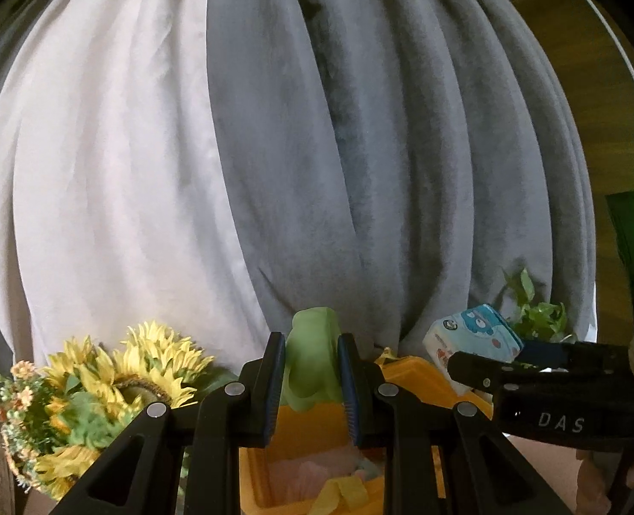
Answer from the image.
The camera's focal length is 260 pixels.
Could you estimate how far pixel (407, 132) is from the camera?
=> Pixel (407, 132) lies at roughly 35.6 cm from the camera.
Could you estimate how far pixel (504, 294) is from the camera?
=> Pixel (504, 294) lies at roughly 40.4 cm from the camera.
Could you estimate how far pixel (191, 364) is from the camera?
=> Pixel (191, 364) lies at roughly 22.3 cm from the camera.
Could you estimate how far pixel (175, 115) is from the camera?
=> Pixel (175, 115) lies at roughly 24.6 cm from the camera.
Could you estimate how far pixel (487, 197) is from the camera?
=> Pixel (487, 197) lies at roughly 36.8 cm from the camera.
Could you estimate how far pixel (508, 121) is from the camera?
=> Pixel (508, 121) lies at roughly 30.6 cm from the camera.
